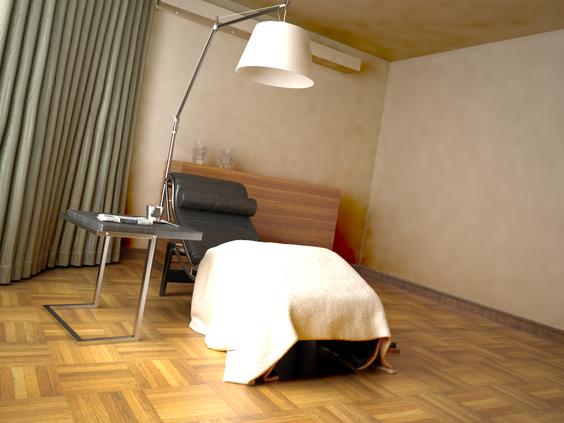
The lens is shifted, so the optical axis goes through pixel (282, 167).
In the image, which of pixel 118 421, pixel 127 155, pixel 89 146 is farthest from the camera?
pixel 127 155

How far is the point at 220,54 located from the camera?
4.55 m

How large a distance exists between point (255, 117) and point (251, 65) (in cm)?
222

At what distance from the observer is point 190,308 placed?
2.93 metres

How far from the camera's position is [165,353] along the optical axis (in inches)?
84.2

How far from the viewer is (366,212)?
18.4 ft

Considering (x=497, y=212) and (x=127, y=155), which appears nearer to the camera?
(x=127, y=155)

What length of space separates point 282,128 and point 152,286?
2.21 m

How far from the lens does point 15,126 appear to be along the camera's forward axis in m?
2.71

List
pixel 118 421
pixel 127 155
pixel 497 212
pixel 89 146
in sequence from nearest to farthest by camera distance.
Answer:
pixel 118 421 < pixel 89 146 < pixel 127 155 < pixel 497 212

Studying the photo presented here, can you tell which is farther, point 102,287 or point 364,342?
point 102,287

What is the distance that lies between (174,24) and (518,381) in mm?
3685

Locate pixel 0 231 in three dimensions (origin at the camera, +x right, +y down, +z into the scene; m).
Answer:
(-1.56, 0.35, 2.69)

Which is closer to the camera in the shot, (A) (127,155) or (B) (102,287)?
(B) (102,287)

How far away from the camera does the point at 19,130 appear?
2730 mm

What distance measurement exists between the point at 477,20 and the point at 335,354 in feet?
10.0

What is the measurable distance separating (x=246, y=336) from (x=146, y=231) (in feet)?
2.19

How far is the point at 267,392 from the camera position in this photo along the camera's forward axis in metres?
1.91

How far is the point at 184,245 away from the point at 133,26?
184 cm

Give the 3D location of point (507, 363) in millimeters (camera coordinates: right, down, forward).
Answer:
(1327, 1150, 2861)

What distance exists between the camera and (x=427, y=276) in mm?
4753

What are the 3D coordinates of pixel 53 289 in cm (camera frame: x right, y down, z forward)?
(-134, 72, 286)

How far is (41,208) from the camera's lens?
2.99 m
